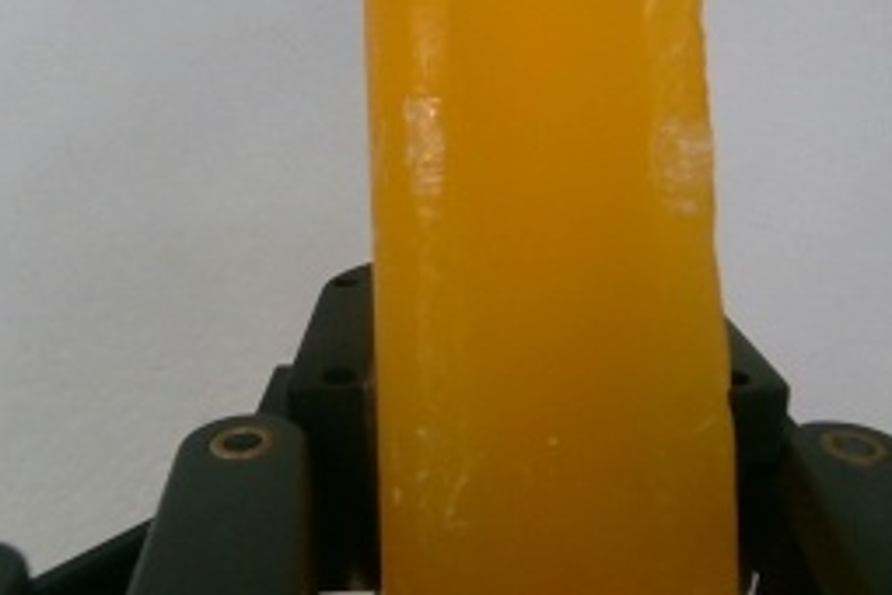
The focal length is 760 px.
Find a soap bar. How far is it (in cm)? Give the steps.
Position in the image: (554, 428)
Edge pixels: (379, 350), (722, 339)
Apparent size = √((722 − 379)² + (350 − 339)²) = 343 px
Real size ≈ 3.4 cm
Depth = focal length × real size ÷ apparent size = 760 × 3.4 ÷ 343 = 7.5 cm
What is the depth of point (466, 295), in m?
0.07
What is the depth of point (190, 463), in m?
0.07
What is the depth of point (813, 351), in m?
0.18
